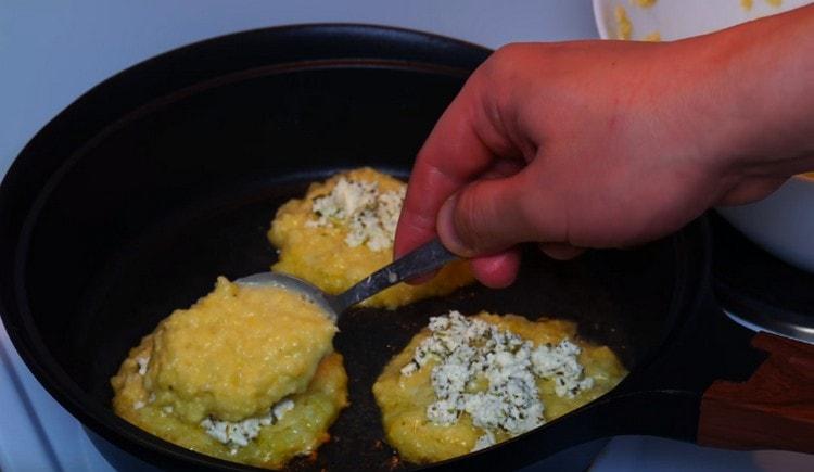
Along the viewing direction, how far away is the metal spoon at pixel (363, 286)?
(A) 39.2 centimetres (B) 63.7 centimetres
B
